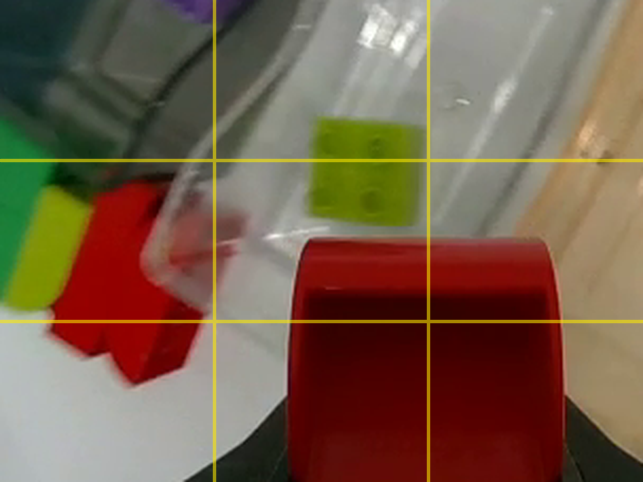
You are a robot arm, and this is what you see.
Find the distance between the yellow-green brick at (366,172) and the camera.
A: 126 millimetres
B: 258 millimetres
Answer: B
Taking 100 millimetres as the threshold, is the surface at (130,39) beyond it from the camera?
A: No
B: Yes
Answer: B
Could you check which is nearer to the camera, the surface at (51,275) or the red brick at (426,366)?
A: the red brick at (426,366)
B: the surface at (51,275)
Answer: A
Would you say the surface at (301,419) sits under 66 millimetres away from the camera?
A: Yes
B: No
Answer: B
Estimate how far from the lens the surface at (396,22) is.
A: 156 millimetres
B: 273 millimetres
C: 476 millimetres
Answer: B
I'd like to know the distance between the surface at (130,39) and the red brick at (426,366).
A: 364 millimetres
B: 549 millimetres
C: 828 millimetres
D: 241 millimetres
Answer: D
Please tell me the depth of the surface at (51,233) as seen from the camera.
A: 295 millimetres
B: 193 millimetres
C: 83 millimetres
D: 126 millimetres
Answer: A
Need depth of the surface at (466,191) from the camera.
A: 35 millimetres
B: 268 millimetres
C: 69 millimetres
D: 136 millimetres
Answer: B
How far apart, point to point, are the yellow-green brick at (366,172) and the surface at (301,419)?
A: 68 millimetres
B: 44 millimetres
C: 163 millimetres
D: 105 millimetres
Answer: C
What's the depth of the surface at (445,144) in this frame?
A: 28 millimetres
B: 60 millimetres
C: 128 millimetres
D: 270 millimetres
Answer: D
